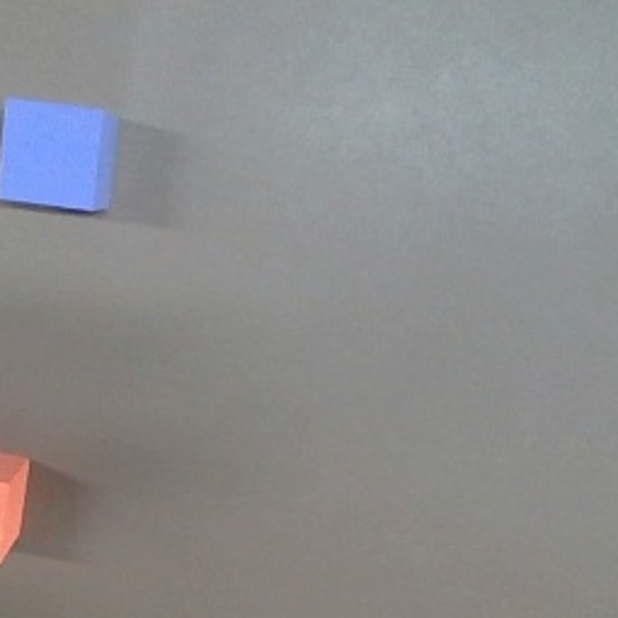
**Based on the image, is the blue block at (59, 149) more than 13 cm across? True or false?**
false

**hey, quick one: which side does the blue block at (59, 149) need to scoot toward to be centred horizontally in the picture?**
right

